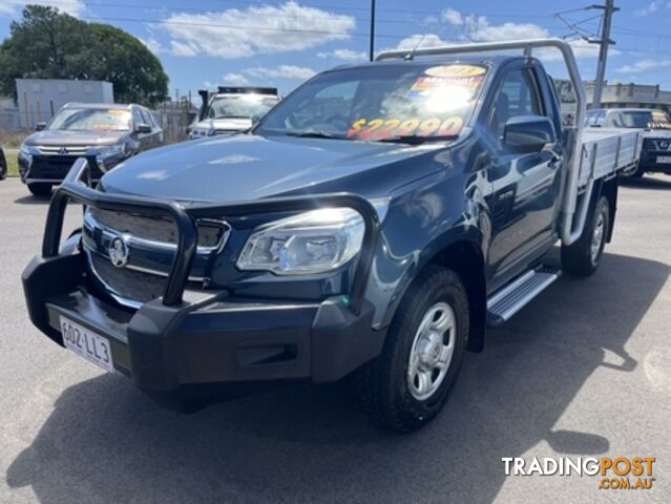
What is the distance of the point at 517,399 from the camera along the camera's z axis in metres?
3.24

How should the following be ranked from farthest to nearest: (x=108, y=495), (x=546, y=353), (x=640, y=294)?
1. (x=640, y=294)
2. (x=546, y=353)
3. (x=108, y=495)

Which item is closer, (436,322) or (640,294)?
(436,322)

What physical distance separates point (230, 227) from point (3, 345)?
8.07ft

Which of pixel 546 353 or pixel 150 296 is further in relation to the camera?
pixel 546 353

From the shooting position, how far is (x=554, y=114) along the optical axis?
4.40 meters

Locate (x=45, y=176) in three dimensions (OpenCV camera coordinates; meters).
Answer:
(-4.66, -1.21, 9.43)

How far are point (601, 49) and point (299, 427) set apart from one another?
2997 centimetres

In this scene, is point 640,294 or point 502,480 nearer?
point 502,480

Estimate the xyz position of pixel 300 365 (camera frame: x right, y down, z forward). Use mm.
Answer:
(-127, 419, 2156)

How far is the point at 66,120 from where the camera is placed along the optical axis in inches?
416

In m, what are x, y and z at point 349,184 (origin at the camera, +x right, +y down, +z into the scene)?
(0.06, -0.28, 2.45)

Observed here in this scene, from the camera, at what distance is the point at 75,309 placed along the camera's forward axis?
259cm

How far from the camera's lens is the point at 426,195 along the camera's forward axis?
2.62m

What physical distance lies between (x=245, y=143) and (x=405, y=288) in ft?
4.74

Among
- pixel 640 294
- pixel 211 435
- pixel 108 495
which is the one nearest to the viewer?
pixel 108 495

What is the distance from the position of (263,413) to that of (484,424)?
114 centimetres

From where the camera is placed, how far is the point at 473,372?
359 centimetres

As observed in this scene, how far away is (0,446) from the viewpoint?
2748 mm

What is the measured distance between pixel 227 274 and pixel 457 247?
48.8 inches

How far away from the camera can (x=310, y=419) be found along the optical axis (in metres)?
2.99

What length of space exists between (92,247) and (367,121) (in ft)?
5.63

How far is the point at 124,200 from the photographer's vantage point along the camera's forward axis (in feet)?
7.59
